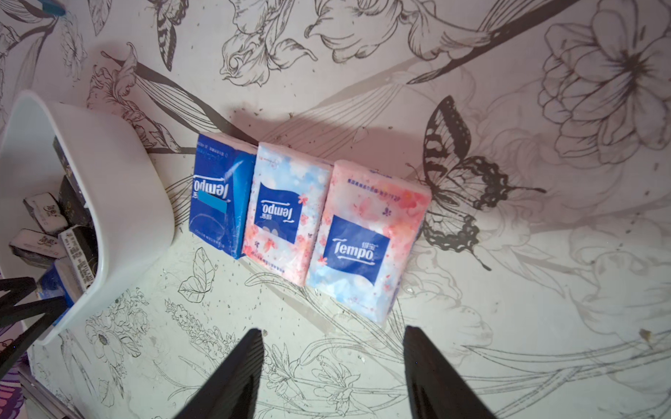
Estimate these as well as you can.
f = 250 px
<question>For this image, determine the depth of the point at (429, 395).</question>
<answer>0.076 meters.</answer>
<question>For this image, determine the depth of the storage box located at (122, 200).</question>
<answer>0.192 meters.</answer>
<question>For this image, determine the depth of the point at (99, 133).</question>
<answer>0.202 meters.</answer>
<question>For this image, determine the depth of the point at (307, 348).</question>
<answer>0.198 meters.</answer>
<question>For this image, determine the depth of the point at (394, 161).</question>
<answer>0.147 meters.</answer>
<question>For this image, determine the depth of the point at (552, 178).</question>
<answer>0.118 meters.</answer>
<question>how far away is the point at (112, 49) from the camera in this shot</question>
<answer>0.239 meters.</answer>
